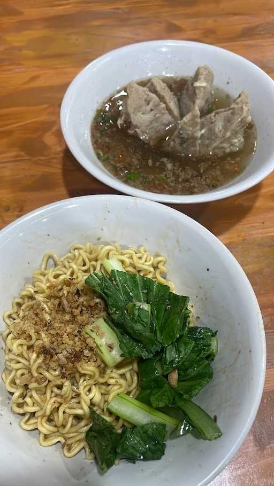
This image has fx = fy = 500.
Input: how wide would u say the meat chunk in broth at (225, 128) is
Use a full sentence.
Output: A grasp on the meat chunk in broth at (225, 128) requires a jaw opening of about 3.3 cm.
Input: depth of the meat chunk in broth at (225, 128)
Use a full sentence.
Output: Relative to the camera, the meat chunk in broth at (225, 128) sits at a depth of 36.0 cm.
